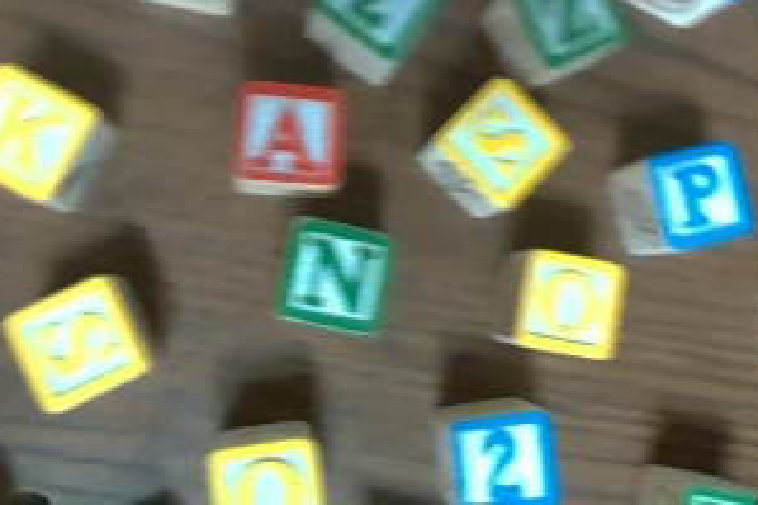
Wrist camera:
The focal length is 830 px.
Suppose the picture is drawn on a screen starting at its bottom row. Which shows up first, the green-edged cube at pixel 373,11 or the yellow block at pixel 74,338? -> the yellow block
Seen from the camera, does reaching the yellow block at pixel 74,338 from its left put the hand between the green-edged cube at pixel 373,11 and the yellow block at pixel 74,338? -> no
